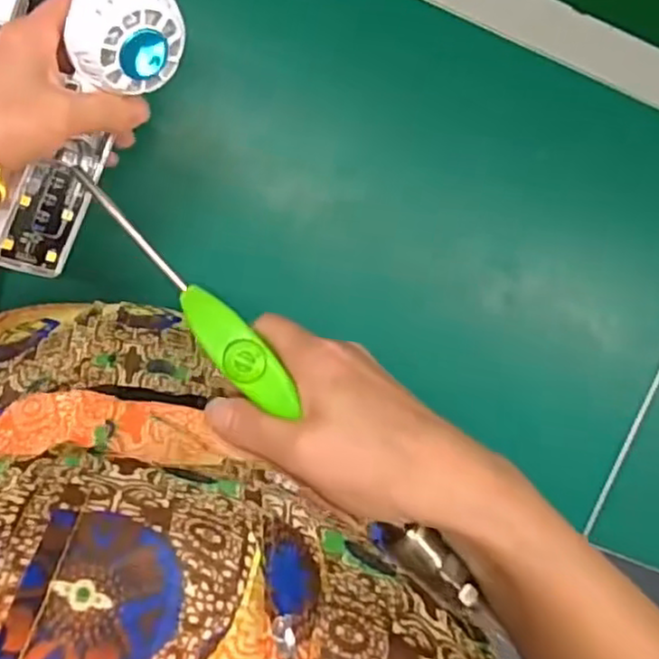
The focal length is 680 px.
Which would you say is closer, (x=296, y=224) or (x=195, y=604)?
(x=195, y=604)

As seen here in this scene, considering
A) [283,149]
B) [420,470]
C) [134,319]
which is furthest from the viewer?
[283,149]

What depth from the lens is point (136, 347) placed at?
1.287 ft

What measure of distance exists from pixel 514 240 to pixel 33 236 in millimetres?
380

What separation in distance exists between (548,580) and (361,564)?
4.23 inches

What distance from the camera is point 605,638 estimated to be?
29.8cm

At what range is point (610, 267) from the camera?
1.929 ft

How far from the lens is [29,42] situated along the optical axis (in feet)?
1.03

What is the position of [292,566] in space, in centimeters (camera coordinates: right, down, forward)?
(-1.2, 6.5, 20.4)

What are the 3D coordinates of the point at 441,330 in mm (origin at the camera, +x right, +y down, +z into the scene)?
(90, -4, 607)

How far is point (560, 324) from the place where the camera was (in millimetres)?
597

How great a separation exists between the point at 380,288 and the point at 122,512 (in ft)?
1.46

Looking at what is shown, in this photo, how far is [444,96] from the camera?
1.823 ft

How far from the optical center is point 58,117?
0.31 meters

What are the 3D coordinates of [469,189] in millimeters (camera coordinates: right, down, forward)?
(111, -119, 572)

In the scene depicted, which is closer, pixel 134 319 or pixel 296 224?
pixel 134 319

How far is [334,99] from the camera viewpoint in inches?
22.45

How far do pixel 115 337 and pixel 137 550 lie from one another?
23.9 centimetres

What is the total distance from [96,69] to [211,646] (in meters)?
0.27

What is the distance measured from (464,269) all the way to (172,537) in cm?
44.7

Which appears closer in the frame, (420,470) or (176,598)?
(176,598)

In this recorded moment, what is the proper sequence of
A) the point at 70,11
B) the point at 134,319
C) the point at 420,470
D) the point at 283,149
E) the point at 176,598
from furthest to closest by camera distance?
the point at 283,149
the point at 134,319
the point at 70,11
the point at 420,470
the point at 176,598

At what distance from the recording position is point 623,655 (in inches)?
11.78
